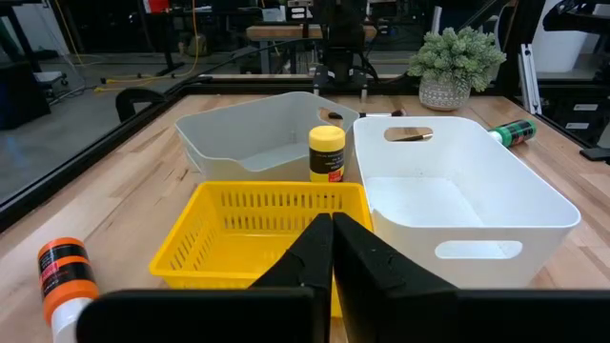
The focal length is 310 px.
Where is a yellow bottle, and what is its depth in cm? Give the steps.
Pixel: (327, 136)
Endpoints: (327, 126), (327, 181)
Size in the image = 181 − 126 = 55 px
True size ≈ 5.2 cm
Distance from the camera = focal length × true size ÷ size in the image = 310 × 5.2 ÷ 55 = 29.3 cm
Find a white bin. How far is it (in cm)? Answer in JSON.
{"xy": [471, 214], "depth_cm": 33.0}
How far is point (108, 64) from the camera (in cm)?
455.9
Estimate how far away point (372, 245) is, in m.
0.078
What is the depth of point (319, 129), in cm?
29.3
